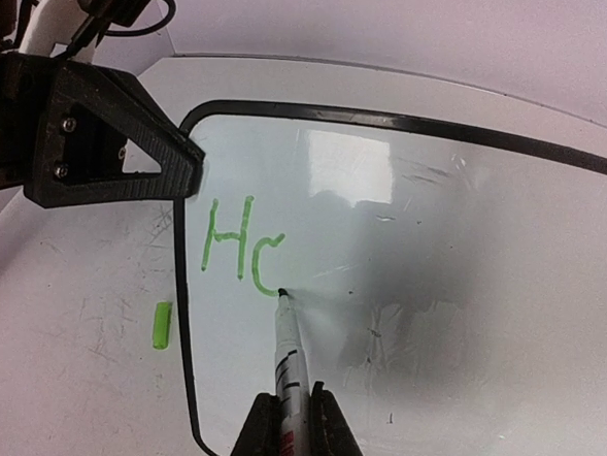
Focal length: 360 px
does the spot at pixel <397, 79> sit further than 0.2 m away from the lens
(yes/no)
yes
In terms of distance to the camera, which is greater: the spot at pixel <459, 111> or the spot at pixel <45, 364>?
the spot at pixel <459, 111>
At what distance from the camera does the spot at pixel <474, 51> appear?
0.451 m
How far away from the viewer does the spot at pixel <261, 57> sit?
0.651 m
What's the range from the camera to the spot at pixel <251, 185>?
0.132 m
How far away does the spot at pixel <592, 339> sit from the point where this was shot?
0.104 m
